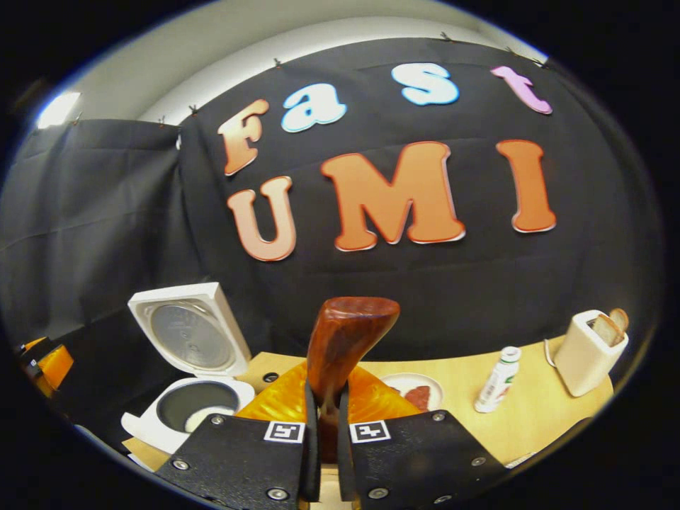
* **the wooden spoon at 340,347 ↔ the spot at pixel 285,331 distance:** 0.874 m
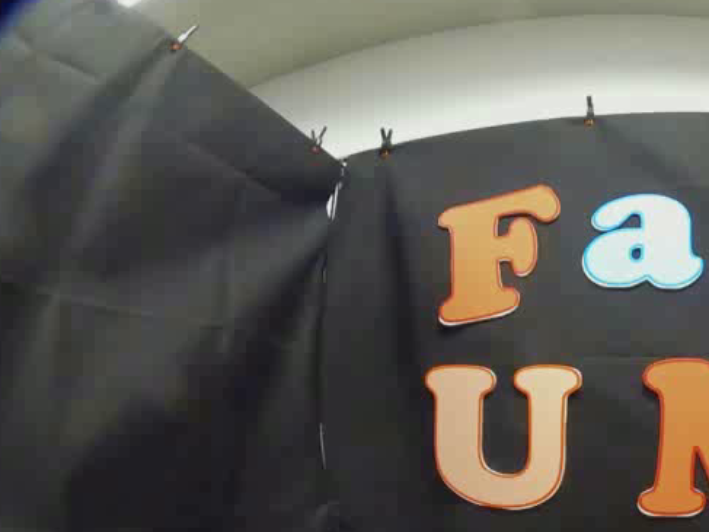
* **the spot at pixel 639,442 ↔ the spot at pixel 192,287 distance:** 0.886 m
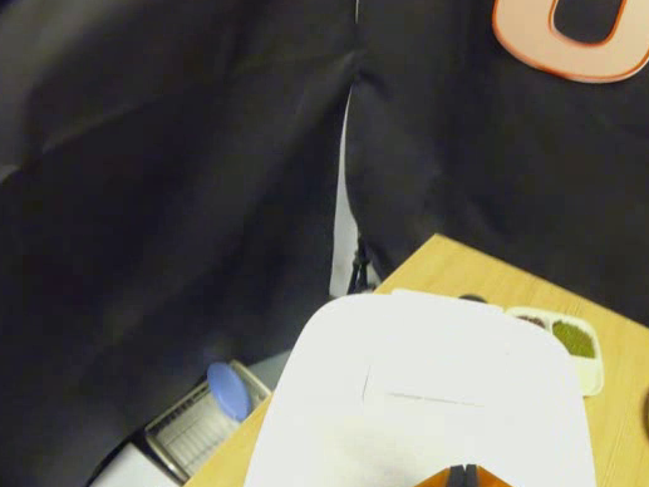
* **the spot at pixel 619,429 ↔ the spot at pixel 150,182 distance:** 0.810 m
